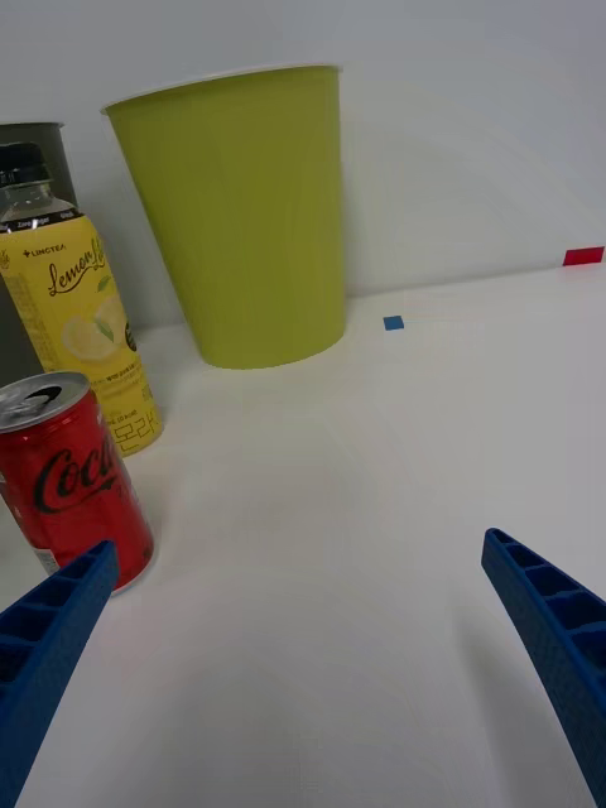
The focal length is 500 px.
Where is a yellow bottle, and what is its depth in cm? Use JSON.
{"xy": [77, 320], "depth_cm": 31.0}
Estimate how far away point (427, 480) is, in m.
0.287
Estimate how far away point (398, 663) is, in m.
0.194
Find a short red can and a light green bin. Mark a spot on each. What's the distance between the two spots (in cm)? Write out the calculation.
Short red can: at (75, 482), depth ≈ 21.3 cm
Light green bin: at (240, 215), depth ≈ 39.0 cm
Offset across the image ≈ 19.0 cm
Depth offset = 39.0 − 21.3 = 17.7 cm
Total distance = √(offset across the image² + depth offset²) = √(19.0² + 17.7²) = 26.0 cm
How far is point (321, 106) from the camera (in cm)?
37.9
